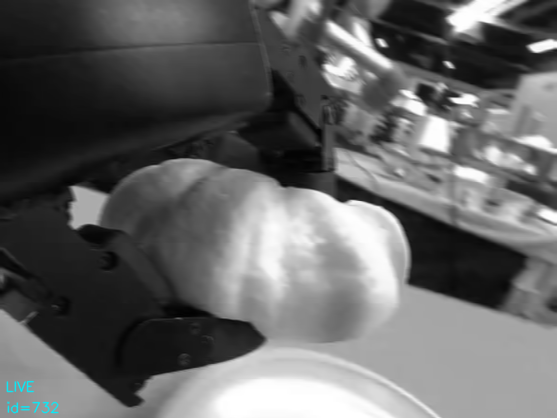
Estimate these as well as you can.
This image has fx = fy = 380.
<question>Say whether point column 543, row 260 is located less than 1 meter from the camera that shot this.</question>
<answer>yes</answer>
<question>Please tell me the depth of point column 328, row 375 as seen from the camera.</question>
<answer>~0.253 meters</answer>
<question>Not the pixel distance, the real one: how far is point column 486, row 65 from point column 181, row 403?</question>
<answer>~5.074 meters</answer>
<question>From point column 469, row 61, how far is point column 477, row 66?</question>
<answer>~0.119 meters</answer>
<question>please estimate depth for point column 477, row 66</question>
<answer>~4.297 meters</answer>
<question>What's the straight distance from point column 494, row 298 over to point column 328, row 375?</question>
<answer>~0.749 meters</answer>
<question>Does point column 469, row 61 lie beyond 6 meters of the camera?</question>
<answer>no</answer>
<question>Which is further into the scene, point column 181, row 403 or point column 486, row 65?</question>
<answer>point column 486, row 65</answer>
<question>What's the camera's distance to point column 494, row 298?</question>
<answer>~0.838 meters</answer>
